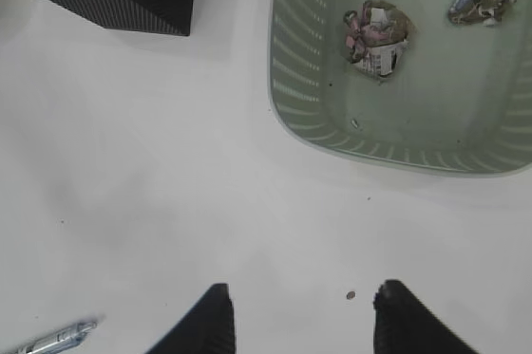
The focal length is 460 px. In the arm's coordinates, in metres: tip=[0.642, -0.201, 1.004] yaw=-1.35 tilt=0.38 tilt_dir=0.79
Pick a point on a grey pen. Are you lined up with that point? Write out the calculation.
Grey pen: pixel (70, 336)
Spot straight below the gripper: (358, 201)
Gap right in the image ≈ -0.222 m
Gap up in the image ≈ -0.110 m
Image right, in the arm's axes = (cos(yaw), sin(yaw)) = (cos(-1.35), sin(-1.35)) = (0.219, -0.976)
Image up, in the arm's axes = (-sin(yaw), cos(yaw)) = (0.976, 0.219)
Move = gap right × image right + gap up × image up = -0.222 × (0.219, -0.976) + (-0.110) × (0.976, 0.219) = (-0.156, 0.193) m
New position = tip + move = (0.642, -0.201) + (-0.156, 0.193) = (0.486, -0.008) m
Length of the move = √((-0.156)² + 0.193²) = 0.248 m
Lined up (within 0.02 m)? 0.248 ≥ 0.02, so no
